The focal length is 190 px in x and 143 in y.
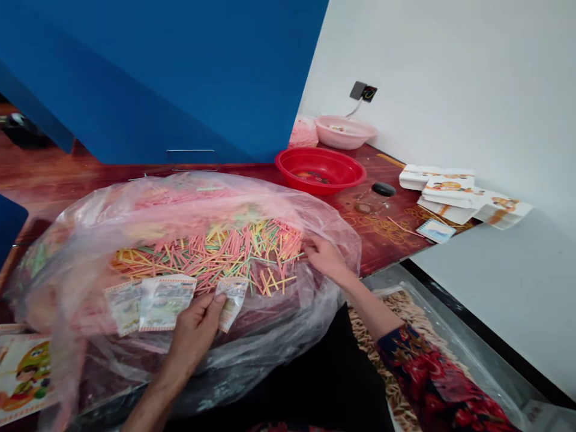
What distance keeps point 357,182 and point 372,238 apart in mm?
243

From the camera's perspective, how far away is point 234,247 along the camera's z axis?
42.7cm

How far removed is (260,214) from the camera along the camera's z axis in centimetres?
45.5

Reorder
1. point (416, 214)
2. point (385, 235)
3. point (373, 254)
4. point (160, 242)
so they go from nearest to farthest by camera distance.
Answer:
point (160, 242)
point (373, 254)
point (385, 235)
point (416, 214)

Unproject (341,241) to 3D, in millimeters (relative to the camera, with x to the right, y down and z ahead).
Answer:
(131, 82, 466)

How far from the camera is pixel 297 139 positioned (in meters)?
0.767

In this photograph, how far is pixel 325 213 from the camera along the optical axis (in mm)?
436

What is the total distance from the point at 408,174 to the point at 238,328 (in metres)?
0.864

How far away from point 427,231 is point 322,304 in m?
0.467

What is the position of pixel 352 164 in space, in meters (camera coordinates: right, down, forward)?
(0.233, -0.249, 0.682)

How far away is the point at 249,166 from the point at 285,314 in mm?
626

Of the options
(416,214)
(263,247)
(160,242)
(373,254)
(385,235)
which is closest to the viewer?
(160,242)

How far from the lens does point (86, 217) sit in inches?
13.04

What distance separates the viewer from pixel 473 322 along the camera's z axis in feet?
3.481

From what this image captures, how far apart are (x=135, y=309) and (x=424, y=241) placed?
0.728 m

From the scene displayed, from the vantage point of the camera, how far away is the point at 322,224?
0.413 metres

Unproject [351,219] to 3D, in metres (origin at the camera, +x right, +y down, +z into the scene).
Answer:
(0.199, 0.014, 0.592)

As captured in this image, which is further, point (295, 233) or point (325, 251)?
point (295, 233)

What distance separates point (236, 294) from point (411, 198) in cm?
77.7

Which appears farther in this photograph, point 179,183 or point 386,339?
point 179,183

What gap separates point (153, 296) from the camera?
1.061ft

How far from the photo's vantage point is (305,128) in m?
0.780

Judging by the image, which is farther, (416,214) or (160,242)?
(416,214)
